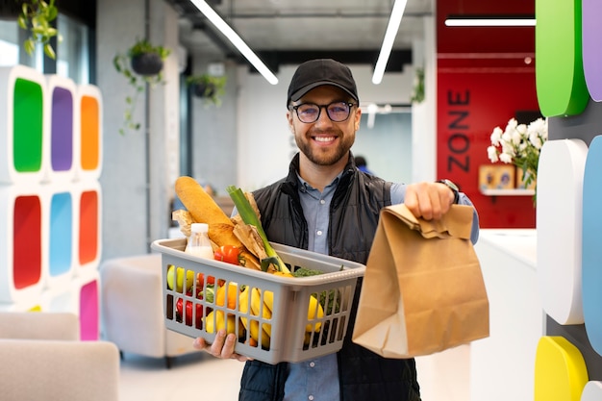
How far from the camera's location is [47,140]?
14.0 feet

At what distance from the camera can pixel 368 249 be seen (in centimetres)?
187

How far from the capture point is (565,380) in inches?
67.8

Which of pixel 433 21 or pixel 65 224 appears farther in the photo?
pixel 433 21

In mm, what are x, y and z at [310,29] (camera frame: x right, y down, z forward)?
(145, -2715, 11578)

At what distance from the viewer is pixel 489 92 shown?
7836 millimetres

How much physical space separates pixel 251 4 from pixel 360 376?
8.56 metres

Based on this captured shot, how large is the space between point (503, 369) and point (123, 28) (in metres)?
5.94

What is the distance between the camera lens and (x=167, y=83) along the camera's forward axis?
8156mm

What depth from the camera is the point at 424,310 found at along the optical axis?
1322mm

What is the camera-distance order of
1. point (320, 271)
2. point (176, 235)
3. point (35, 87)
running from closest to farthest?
point (320, 271) < point (35, 87) < point (176, 235)

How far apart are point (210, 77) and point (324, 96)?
30.0 feet

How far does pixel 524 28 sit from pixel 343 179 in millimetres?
6505

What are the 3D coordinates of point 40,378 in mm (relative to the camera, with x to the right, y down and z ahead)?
(-1024, 700, 2873)

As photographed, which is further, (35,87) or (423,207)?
(35,87)

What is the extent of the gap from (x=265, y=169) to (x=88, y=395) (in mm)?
11203

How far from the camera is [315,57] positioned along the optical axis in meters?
13.3

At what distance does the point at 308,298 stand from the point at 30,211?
313cm

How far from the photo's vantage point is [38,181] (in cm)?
416

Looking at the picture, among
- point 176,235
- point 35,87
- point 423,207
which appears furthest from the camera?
point 176,235

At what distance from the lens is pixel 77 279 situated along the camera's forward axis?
4.80 meters

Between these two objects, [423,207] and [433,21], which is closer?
[423,207]

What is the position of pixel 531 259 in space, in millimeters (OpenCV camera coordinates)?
(957, 244, 3033)
